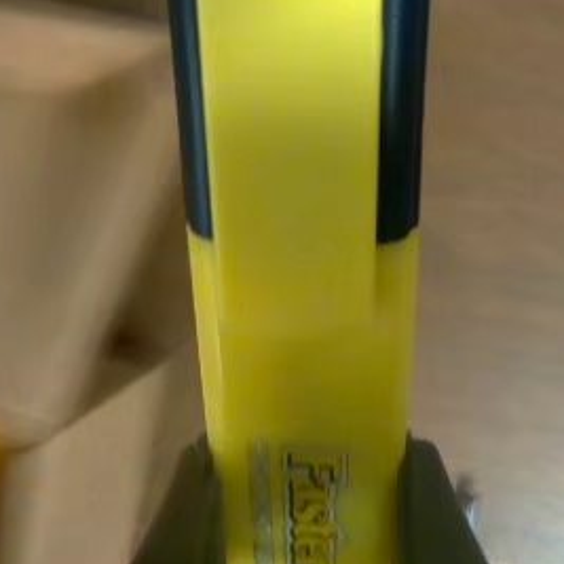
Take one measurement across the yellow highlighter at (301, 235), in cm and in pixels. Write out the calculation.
Actual size: about 2.3 cm
Edges: (189, 235), (417, 235)
Size in the image = 417 - 189 = 228 px
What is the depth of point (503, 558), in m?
0.30
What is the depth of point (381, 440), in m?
0.07
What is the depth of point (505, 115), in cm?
29.2
